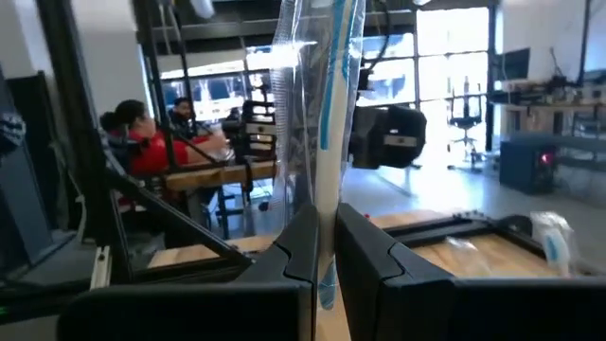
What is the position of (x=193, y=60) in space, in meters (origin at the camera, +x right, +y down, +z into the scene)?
(-1.401, -1.396, 3.973)

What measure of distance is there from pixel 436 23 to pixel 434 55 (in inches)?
17.19

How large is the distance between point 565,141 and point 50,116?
5025mm

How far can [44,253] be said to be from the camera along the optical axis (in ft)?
8.72

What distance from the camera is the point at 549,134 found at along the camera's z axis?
124.66 inches

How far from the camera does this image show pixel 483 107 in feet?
13.36

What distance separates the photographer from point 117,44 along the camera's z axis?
316.7cm

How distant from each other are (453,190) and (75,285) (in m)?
3.39

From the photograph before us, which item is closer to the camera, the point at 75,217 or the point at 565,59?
the point at 75,217

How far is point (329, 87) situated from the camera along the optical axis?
0.351 ft

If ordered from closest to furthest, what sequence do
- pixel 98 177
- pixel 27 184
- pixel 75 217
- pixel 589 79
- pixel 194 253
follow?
pixel 98 177 → pixel 194 253 → pixel 75 217 → pixel 27 184 → pixel 589 79

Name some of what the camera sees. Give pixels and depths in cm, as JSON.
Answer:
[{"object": "wrapped toothbrush", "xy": [329, 113], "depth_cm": 10.6}]

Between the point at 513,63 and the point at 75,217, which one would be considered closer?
the point at 75,217

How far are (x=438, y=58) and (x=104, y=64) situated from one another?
13.872 ft

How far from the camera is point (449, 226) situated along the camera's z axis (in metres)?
0.65

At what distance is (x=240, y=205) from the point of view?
9.903ft

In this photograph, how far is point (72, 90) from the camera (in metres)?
0.45

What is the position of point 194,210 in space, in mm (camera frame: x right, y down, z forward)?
(-535, 217, 1534)
